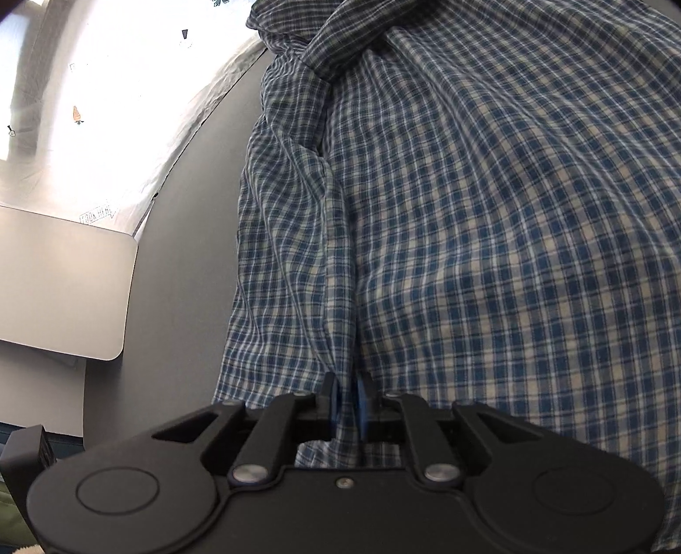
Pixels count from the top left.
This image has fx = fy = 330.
### How far into the scene is pixel column 432, row 25, counting from the camera?
20.9 cm

### Which is farther out, pixel column 151, row 393 or pixel column 501, row 420?
Pixel column 151, row 393

### What's the depth of pixel column 343, row 213 in this frame?
19.4 cm

### Between pixel column 501, row 420 and pixel column 432, row 25, how far is it?
28.9 cm

### Estimate the distance from the camera to pixel column 145, row 174.
77.5 cm

